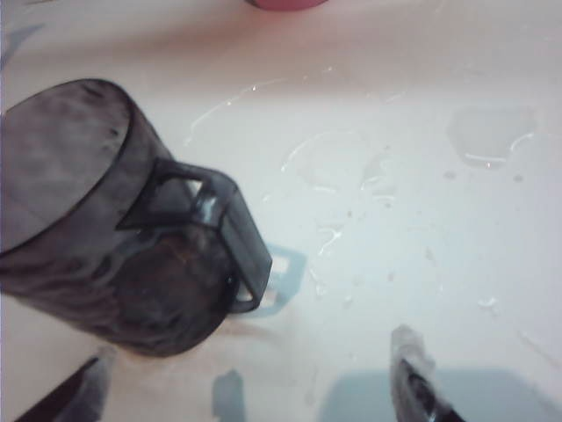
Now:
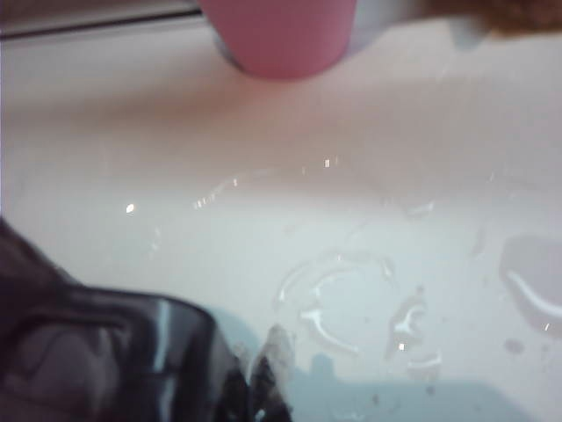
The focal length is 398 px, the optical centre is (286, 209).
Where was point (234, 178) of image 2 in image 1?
[253, 86]
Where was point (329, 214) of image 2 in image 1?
[324, 105]
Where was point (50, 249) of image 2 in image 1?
hidden
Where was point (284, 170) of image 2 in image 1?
[290, 79]
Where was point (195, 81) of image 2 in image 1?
[217, 19]
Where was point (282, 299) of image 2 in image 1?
[286, 162]
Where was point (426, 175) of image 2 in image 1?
[400, 73]
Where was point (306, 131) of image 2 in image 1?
[308, 49]
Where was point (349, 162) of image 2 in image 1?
[342, 69]
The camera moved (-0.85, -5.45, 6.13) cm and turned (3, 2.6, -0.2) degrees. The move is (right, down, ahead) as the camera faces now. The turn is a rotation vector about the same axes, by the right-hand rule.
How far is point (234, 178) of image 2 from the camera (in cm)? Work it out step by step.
Match in image 1: (253, 86)
Lens distortion: small
Corrected for the turn = (253, 86) rotated by (-3, -2.6, 0.2) degrees = (236, 108)
Shift in y = 108 - 178 = -70 px
Pixels from centre = 108 - 209 = -101 px
Depth = (focal length * move down - pixels from centre * move ahead) / shift = (398 * (-5.45) - (-101) * 6.13) / (-70) = (-2169.1 - (-619.13)) / (-70) = -1549.97 / (-70) = 22.1 cm
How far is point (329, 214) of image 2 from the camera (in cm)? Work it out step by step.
Match in image 1: (324, 105)
Lens distortion: small
Corrected for the turn = (324, 105) rotated by (-3, -2.6, 0.2) degrees = (306, 127)
Shift in y = 127 - 214 = -87 px
Pixels from centre = 127 - 209 = -82 px
Depth = (focal length * move down - pixels from centre * move ahead) / shift = (398 * (-5.45) - (-82) * 6.13) / (-87) = (-2169.1 - (-502.66)) / (-87) = -1666.44 / (-87) = 19.2 cm
